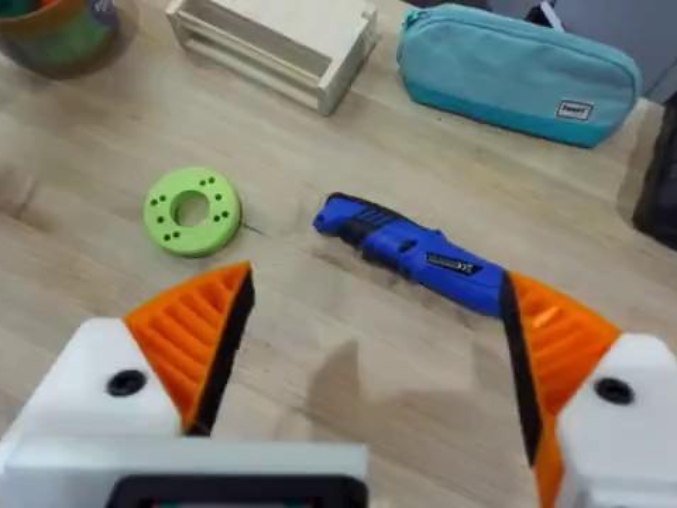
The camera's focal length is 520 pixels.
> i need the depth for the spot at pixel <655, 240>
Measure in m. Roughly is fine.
0.50 metres
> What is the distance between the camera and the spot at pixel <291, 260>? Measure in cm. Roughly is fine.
50 centimetres
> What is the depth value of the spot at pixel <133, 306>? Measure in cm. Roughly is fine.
49 centimetres
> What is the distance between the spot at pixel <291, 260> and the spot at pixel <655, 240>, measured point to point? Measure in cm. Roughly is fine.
36 centimetres
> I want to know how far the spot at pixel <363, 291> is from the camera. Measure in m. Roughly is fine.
0.49 metres
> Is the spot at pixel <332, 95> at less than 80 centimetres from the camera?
yes
